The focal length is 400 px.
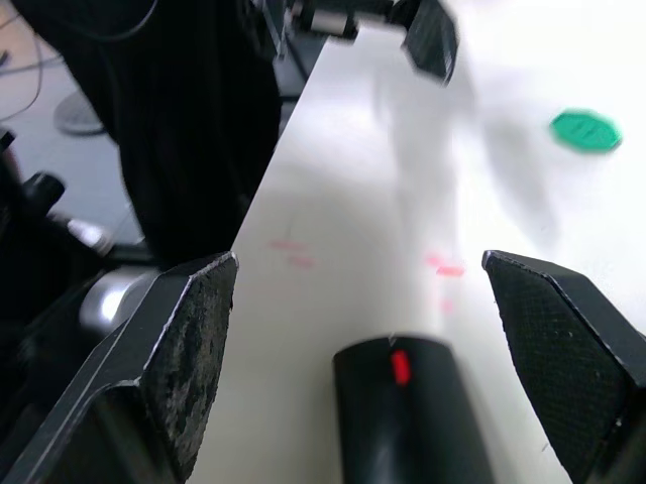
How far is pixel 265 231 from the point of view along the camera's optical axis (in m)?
0.244

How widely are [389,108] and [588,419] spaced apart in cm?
28.5

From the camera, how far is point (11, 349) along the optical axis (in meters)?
0.289

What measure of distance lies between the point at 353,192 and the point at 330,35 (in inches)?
3.69

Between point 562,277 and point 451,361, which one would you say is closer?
point 562,277

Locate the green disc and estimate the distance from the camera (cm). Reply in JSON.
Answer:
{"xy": [585, 132], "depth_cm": 27.5}

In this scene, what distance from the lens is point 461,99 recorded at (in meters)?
0.315

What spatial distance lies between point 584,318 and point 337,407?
0.395 ft

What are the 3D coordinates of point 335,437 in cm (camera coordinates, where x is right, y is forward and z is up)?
(0.5, 16.5, -8.4)

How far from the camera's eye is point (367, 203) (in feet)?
0.835

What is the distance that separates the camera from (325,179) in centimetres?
26.9

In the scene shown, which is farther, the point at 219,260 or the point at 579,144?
the point at 579,144

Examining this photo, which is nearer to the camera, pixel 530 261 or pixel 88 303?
pixel 530 261

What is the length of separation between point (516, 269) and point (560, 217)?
0.601ft

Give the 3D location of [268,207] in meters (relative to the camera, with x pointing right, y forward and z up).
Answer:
(-0.035, 0.256, 0.019)

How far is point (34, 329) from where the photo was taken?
313mm

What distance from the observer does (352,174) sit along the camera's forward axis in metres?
0.271

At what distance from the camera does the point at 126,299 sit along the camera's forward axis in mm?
341
